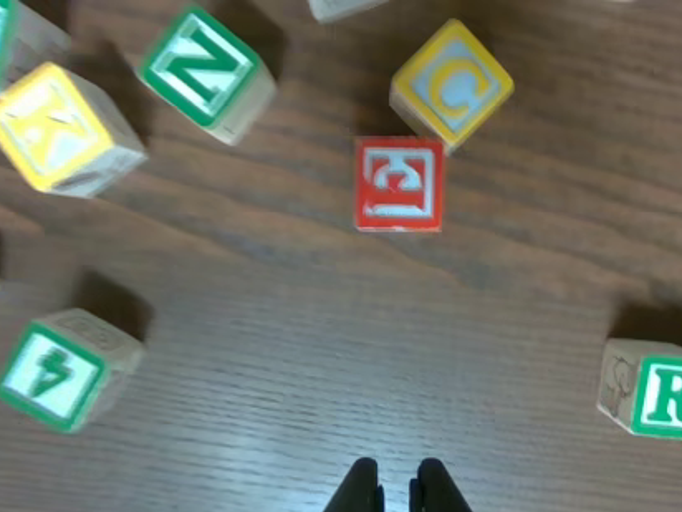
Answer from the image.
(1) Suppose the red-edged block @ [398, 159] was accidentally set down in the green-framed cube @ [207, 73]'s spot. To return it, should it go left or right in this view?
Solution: right
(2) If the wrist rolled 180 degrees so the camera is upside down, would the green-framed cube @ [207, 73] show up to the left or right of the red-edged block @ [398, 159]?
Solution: right
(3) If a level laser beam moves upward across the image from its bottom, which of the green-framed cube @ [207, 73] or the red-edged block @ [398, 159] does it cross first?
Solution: the red-edged block
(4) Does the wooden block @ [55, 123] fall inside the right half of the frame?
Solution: no
